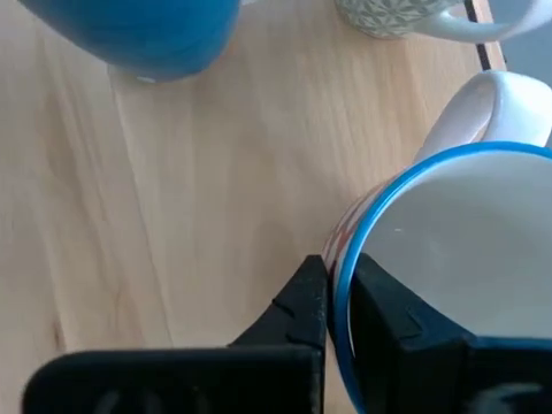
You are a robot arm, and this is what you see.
nearer to lens (the blue mug at (145, 35) / the spot at (375, 182)) ... the blue mug at (145, 35)
foreground pick, the patterned mug at (500, 276) vs the spot at (242, 323) ... the patterned mug at (500, 276)
the spot at (480, 117) depth value ... 11.2 cm
depth of the spot at (22, 347) ... 22.7 cm
the spot at (146, 204)-the spot at (4, 299) closer to camera ... the spot at (146, 204)
d(the blue mug at (145, 35), the spot at (4, 299)) ... 19.0 cm
depth to the spot at (528, 179) ... 10.5 cm
spatial distance the patterned mug at (500, 276) to the spot at (480, 117) ... 5.7 cm
